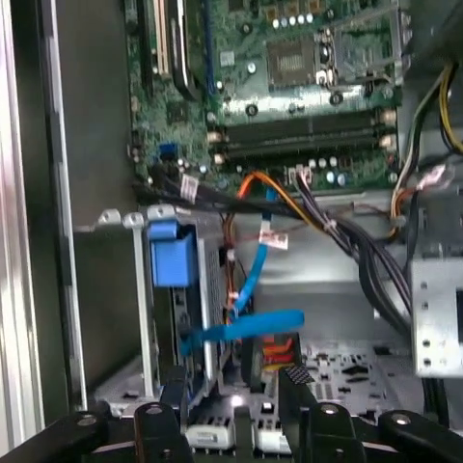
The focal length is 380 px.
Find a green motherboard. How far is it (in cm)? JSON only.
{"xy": [290, 92], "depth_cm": 34.6}
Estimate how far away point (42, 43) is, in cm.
22.9
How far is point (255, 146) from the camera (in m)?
0.34
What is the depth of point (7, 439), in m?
0.46
